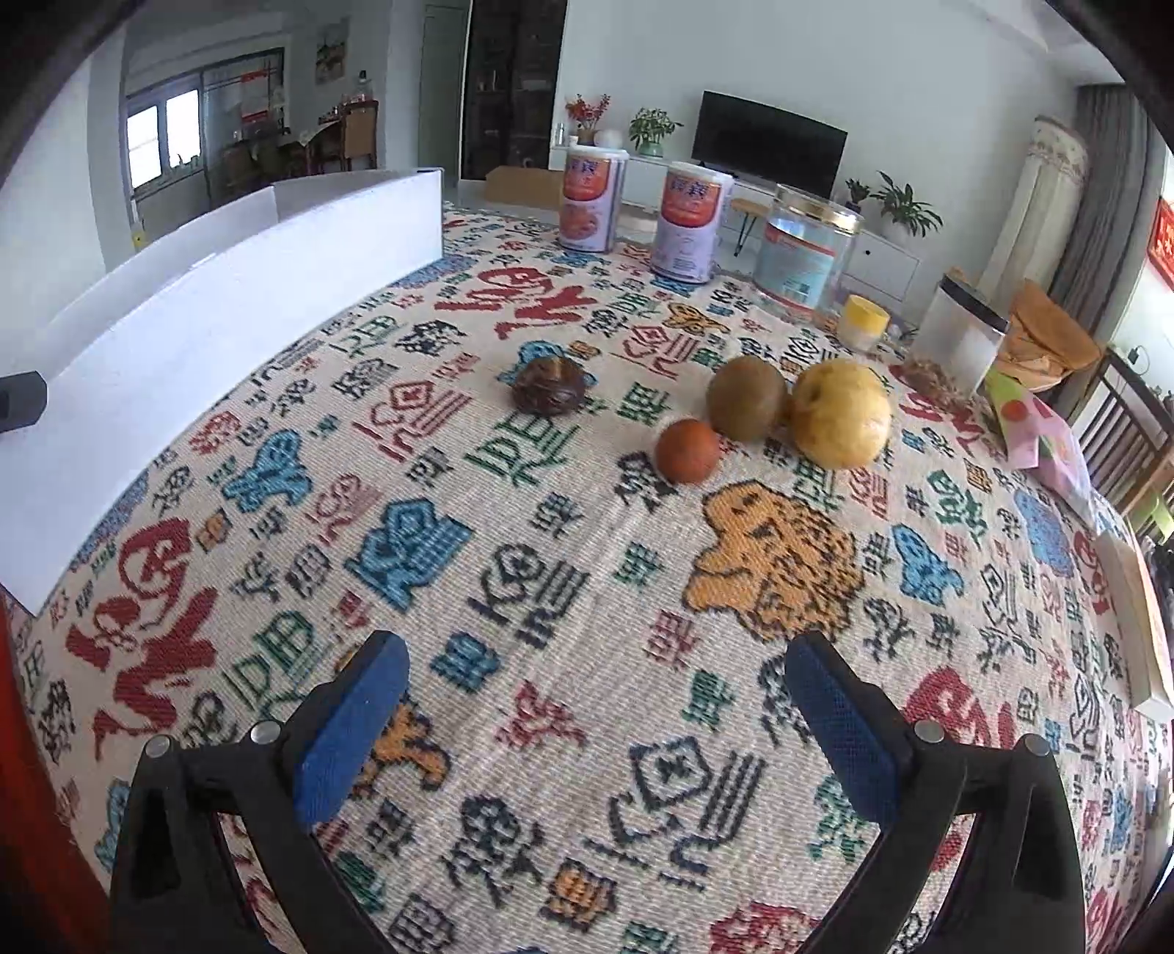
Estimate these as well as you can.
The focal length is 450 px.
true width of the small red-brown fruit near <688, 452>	3.3 cm
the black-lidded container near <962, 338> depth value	29.3 cm
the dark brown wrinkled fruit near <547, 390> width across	4.3 cm
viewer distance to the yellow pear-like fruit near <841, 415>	20.7 cm
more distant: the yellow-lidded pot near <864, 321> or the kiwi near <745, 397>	the yellow-lidded pot
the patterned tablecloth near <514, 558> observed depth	18.6 cm
